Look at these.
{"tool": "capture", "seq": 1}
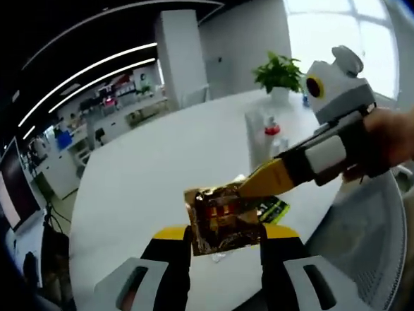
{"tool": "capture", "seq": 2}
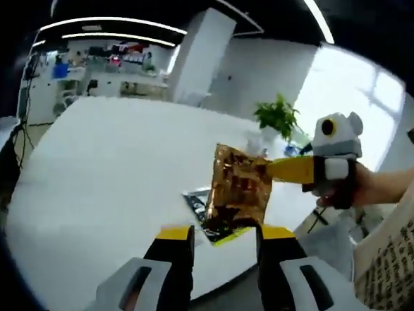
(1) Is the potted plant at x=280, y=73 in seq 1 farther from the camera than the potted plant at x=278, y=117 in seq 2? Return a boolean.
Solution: false
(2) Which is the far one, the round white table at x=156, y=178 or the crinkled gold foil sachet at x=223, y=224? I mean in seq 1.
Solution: the round white table
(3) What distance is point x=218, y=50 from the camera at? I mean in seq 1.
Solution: 104.5 in
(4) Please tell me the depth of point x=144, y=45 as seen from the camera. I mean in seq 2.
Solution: 143.5 in
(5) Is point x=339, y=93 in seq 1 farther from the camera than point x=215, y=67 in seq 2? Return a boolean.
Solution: false
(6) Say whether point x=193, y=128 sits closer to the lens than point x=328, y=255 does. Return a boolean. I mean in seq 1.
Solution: false
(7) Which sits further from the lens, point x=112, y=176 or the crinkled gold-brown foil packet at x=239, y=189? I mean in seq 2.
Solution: point x=112, y=176
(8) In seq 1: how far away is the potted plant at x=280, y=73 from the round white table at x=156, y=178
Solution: 37.8 in
